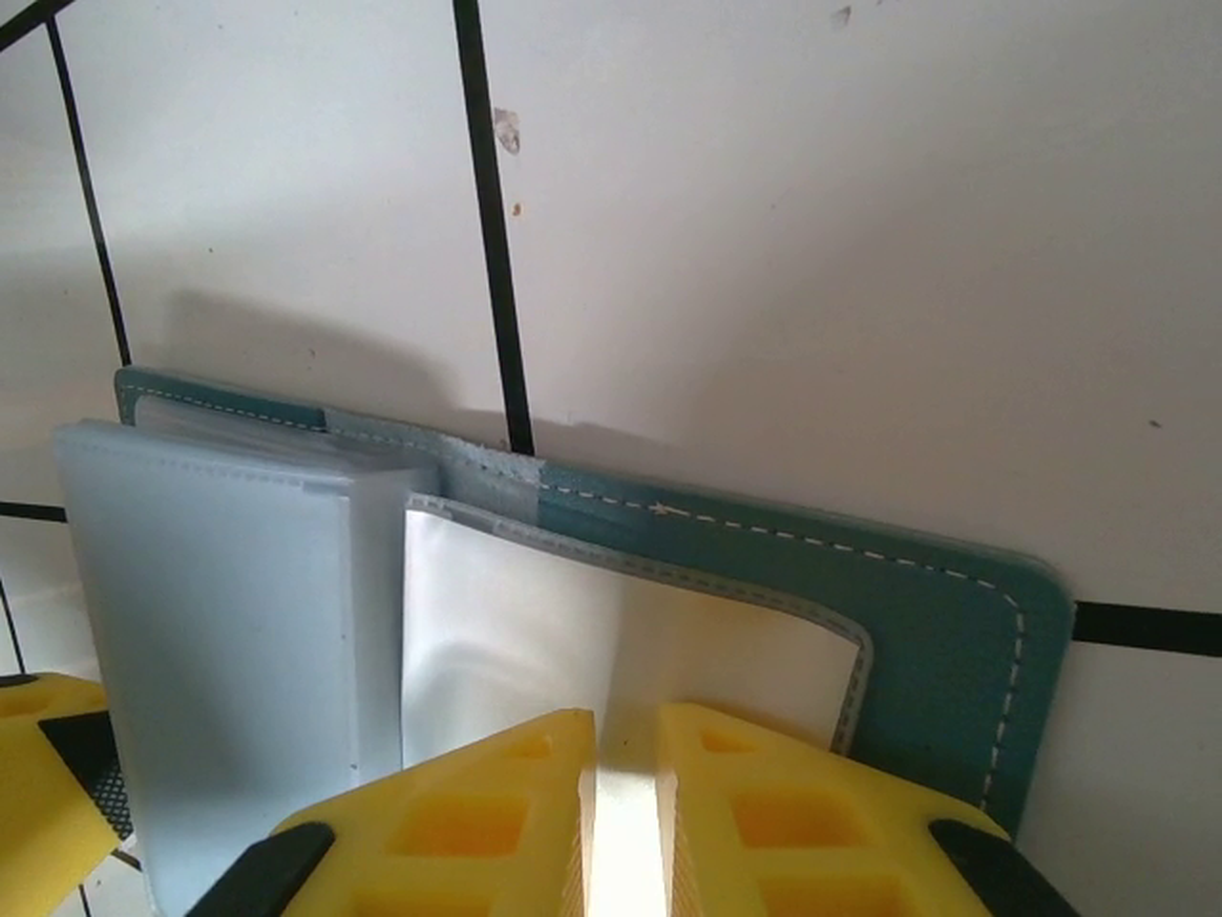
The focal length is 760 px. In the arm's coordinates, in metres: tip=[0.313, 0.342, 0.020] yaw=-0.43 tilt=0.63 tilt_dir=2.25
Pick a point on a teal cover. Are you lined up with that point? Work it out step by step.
Teal cover: pixel (969, 621)
Spot straight below the gripper: (631, 741)
Error right in the image ≈ 0.037 m
Error up in the image ≈ 0.022 m
Image right, in the arm's axes = (cos(yaw), sin(yaw)) = (cos(-0.43), sin(-0.43)) = (0.909, -0.417)
Image up, in the arm's axes = (-sin(yaw), cos(yaw)) = (0.417, 0.909)
Move = error right × image right + error up × image up = 0.037 × (0.909, -0.417) + 0.022 × (0.417, 0.909) = (0.043, 0.005) m
Target = tip + move = (0.313, 0.342) + (0.043, 0.005) = (0.356, 0.347) m
Distance to move = √(0.043² + 0.005²) = 0.043 m
Lined up (within 0.02 m)? 0.043 ≥ 0.02, so no
